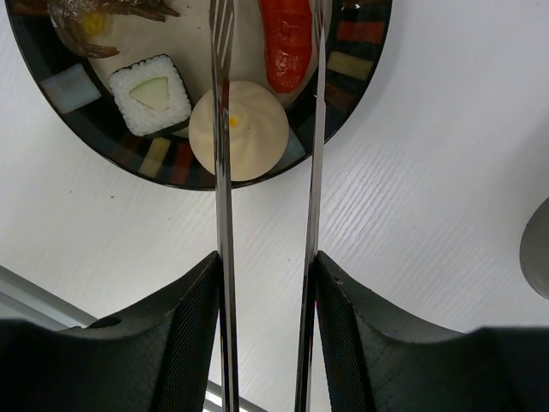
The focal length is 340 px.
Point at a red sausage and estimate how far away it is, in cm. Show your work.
Location: (286, 17)
Endpoints: (266, 47), (311, 42)
Apparent size = √((311 − 266)² + (47 − 42)²) = 45 px
True size ≈ 2.6 cm
Depth = focal length × true size / apparent size = 340 × 2.6 / 45 = 19.6 cm
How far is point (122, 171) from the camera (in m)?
0.246
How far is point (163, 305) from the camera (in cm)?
8.5
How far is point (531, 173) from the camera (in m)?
0.235
